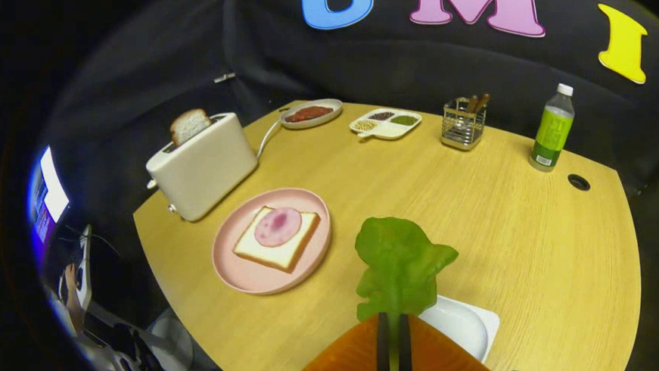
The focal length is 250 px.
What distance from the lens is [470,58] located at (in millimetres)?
500

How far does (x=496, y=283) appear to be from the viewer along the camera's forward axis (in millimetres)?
218

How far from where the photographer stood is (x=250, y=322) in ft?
0.854

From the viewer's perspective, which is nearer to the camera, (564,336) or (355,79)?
(564,336)

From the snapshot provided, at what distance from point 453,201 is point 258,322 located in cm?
34.4

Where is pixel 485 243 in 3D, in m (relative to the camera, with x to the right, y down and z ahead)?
(0.201, 0.084, 0.269)

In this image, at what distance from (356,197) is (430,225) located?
0.134 metres

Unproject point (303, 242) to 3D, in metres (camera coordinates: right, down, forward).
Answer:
(-0.037, 0.083, 0.316)

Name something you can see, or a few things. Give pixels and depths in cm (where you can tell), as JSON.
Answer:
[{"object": "greens", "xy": [399, 261]}, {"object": "table", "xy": [549, 254], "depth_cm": 21.9}, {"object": "plate", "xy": [239, 273], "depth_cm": 31.3}]

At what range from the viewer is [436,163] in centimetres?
43.9

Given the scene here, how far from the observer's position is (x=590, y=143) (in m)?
0.375

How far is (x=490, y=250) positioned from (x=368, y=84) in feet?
2.339

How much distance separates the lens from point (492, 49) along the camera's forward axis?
440 mm

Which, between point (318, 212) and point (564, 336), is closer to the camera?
point (564, 336)

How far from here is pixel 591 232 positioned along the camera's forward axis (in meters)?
0.214

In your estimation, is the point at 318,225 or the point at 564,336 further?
the point at 318,225

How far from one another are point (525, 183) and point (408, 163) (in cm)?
22.5

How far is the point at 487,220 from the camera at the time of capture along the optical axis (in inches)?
11.74
